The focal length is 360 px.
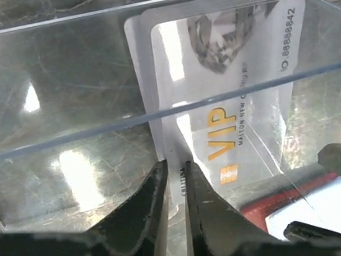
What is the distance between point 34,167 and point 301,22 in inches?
4.65

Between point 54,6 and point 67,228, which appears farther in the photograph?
point 67,228

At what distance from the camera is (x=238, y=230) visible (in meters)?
0.079

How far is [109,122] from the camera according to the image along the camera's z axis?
0.145m

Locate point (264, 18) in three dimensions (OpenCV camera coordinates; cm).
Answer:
(3.1, -3.6, 11.4)

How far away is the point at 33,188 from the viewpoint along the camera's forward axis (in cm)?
15.5

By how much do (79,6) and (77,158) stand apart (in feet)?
0.214

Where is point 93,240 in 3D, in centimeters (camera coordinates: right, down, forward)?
(-0.7, 1.1, 3.4)

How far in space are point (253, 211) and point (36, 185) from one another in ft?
0.398

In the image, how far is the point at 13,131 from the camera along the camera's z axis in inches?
5.35

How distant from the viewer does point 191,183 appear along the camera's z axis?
0.117 m

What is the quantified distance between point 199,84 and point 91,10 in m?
0.044

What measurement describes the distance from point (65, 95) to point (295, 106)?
104mm

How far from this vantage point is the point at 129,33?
0.125 metres

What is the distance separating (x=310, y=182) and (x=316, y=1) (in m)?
0.117

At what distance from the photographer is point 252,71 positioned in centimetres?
12.6

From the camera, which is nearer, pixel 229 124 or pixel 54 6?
pixel 54 6

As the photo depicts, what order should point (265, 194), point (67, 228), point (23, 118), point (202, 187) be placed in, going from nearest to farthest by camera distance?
point (202, 187), point (23, 118), point (67, 228), point (265, 194)

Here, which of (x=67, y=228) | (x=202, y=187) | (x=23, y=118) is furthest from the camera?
(x=67, y=228)

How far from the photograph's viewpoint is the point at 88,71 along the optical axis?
129 mm

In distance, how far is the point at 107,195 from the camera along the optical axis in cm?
17.1

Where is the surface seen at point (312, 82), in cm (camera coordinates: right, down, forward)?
(6.6, -2.1, 16.1)

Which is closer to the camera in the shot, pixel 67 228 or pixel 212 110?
pixel 212 110
